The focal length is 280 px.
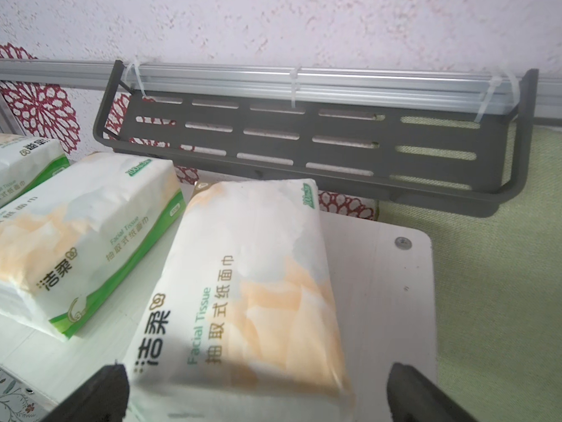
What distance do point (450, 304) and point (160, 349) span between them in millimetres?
334

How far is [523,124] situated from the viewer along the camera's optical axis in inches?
10.25

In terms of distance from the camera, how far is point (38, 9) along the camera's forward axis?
438 millimetres

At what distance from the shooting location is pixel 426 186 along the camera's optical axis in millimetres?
289

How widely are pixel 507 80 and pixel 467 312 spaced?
0.728 feet

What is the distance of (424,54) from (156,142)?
1.153 feet

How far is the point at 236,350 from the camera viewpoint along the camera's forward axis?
10.2 centimetres

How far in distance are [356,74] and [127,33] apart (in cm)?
34.6

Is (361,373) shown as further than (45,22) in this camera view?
No

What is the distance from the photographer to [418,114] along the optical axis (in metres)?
0.326

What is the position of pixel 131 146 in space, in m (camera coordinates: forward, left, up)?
(0.360, 0.198, 0.079)

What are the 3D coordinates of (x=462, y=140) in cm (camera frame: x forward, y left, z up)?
(30.9, -18.4, 6.6)

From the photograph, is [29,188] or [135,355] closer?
[135,355]

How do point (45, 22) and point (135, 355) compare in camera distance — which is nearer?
point (135, 355)

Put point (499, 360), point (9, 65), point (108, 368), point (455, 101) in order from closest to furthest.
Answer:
point (108, 368)
point (455, 101)
point (499, 360)
point (9, 65)

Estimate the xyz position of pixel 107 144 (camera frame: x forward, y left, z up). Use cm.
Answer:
(37.3, 24.0, 8.5)

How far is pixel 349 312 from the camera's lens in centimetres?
18.3

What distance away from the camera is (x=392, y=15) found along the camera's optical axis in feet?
1.058

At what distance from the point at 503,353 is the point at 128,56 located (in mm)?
629

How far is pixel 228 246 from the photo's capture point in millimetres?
142

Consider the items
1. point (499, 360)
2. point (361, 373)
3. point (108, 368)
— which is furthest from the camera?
point (499, 360)

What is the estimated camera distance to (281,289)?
0.401 feet

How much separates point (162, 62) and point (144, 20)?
5.7cm
